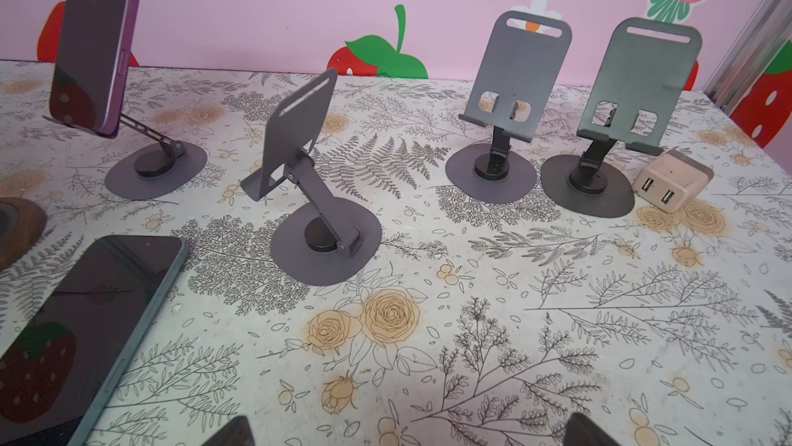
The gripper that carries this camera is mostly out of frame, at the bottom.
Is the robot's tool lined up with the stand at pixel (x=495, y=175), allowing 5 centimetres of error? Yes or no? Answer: no
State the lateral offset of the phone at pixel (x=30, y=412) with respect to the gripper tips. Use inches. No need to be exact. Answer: left by 8 inches
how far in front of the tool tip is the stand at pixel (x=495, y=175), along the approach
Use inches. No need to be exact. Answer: 9 inches
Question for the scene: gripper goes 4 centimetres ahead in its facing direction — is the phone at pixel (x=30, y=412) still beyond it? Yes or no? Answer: yes
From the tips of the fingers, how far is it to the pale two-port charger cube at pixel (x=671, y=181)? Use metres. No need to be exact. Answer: 0.30 metres
